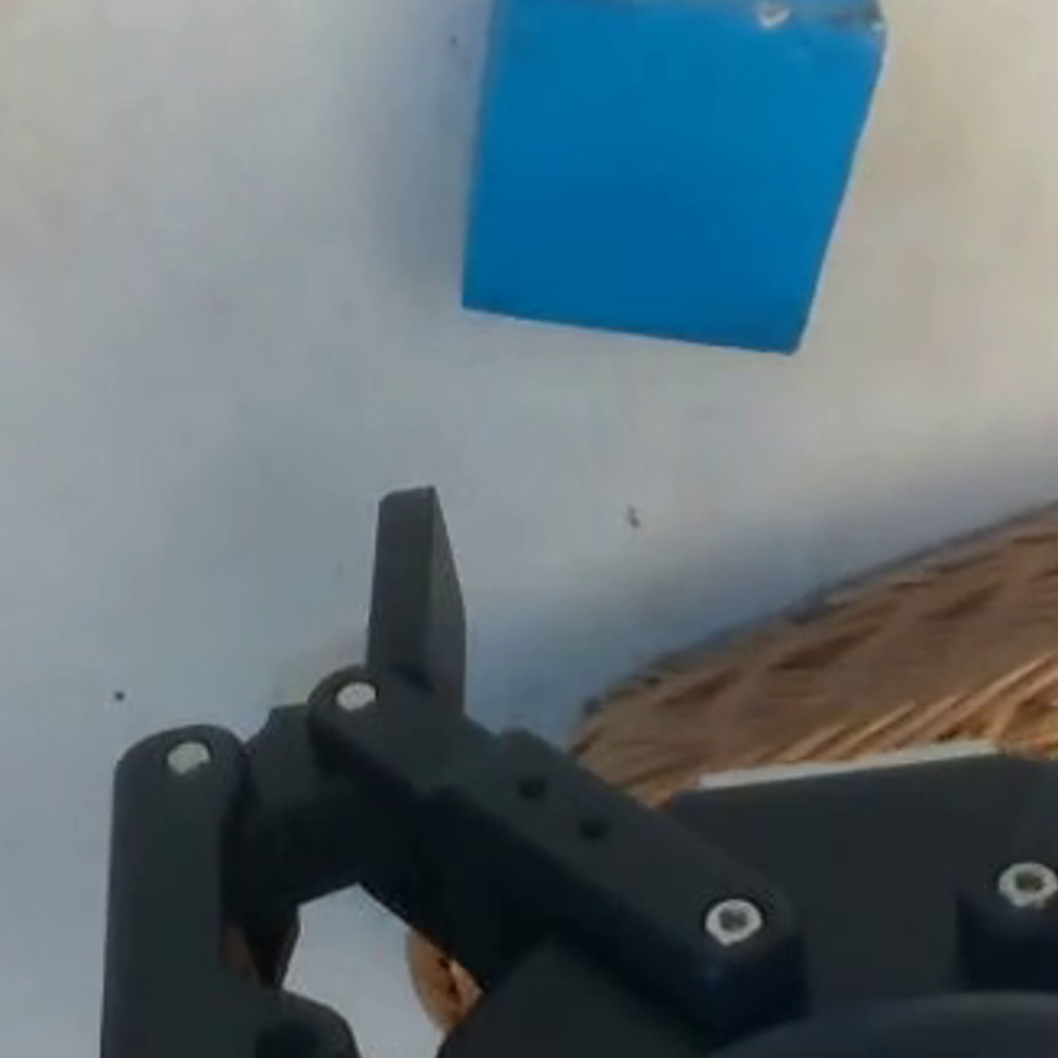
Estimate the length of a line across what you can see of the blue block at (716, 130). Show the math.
Physical size ≈ 5.0 cm
Opposite edges: (478, 101), (854, 148)
Size in the image = √((854 − 478)² + (148 − 101)²) = 379 px
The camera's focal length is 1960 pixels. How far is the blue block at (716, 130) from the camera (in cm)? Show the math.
Distance = focal length × physical size ÷ size in the image = 1960 × 5.0 ÷ 379 = 25.9 cm
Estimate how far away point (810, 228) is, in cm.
27.2
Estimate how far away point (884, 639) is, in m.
0.351
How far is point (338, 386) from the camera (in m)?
0.351
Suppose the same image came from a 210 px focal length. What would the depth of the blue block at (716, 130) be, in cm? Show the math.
Distance = focal length × physical size ÷ size in the image = 210 × 5.0 ÷ 379 = 2.8 cm
